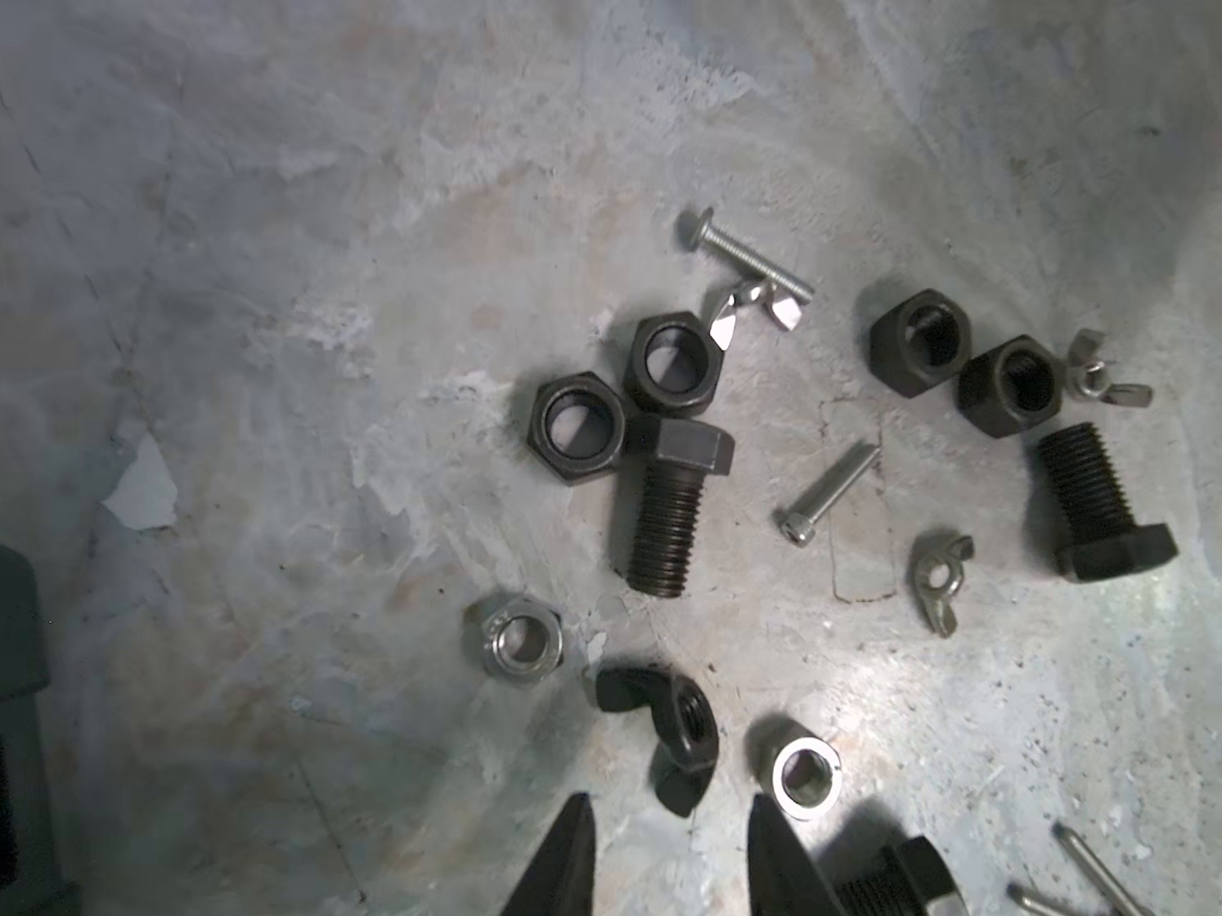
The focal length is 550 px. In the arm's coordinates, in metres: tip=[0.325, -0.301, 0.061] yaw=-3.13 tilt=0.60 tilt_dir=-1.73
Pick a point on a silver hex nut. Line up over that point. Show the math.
Silver hex nut: pixel (806, 774)
Going straight down, the gripper lands at: (657, 743)
Error right in the picture: about 0.042 m
Error up in the picture: about -0.013 m
Picture right, in the arm's axes = (cos(yaw), sin(yaw)) = (cos(-3.13), sin(-3.13)) = (-1.000, -0.012)
Picture up, in the arm's axes = (-sin(yaw), cos(yaw)) = (0.012, -1.000)
Move = error right * picture right + error up * picture up = 0.042 * (-1.000, -0.012) + (-0.013) * (0.012, -1.000) = (-0.042, 0.012) m
Goal = tip + move = (0.325, -0.301) + (-0.042, 0.012) = (0.283, -0.289) m
Distance to move = sqrt((-0.042)^2 + 0.012^2) = 0.044 m
Lined up before the move (within 0.02 m)? 0.044 >= 0.02, so no
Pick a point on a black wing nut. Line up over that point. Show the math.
Black wing nut: pixel (687, 721)
Going straight down, the gripper lands at: (657, 743)
Error right in the picture: about 0.008 m
Error up in the picture: about 0.004 m
Picture right, in the arm's axes = (cos(yaw), sin(yaw)) = (cos(-3.13), sin(-3.13)) = (-1.000, -0.012)
Picture up, in the arm's axes = (-sin(yaw), cos(yaw)) = (0.012, -1.000)
Move = error right * picture right + error up * picture up = 0.008 * (-1.000, -0.012) + 0.004 * (0.012, -1.000) = (-0.008, -0.004) m
Goal = tip + move = (0.325, -0.301) + (-0.008, -0.004) = (0.317, -0.305) m
Distance to move = sqrt((-0.008)^2 + (-0.004)^2) = 0.009 m
Lined up before the move (within 0.02 m)? 0.009 < 0.02, so yes
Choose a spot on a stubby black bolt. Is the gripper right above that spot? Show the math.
Stubby black bolt: pixel (667, 509)
Going straight down, the gripper lands at: (657, 743)
Error right in the picture: about 0.002 m
Error up in the picture: about 0.052 m
Picture right, in the arm's axes = (cos(yaw), sin(yaw)) = (cos(-3.13), sin(-3.13)) = (-1.000, -0.012)
Picture up, in the arm's axes = (-sin(yaw), cos(yaw)) = (0.012, -1.000)
Move = error right * picture right + error up * picture up = 0.002 * (-1.000, -0.012) + 0.052 * (0.012, -1.000) = (-0.001, -0.052) m
Goal = tip + move = (0.325, -0.301) + (-0.001, -0.052) = (0.324, -0.353) m
Distance to move = sqrt((-0.001)^2 + (-0.052)^2) = 0.052 m
Lined up (within 0.02 m)? 0.052 >= 0.02, so no
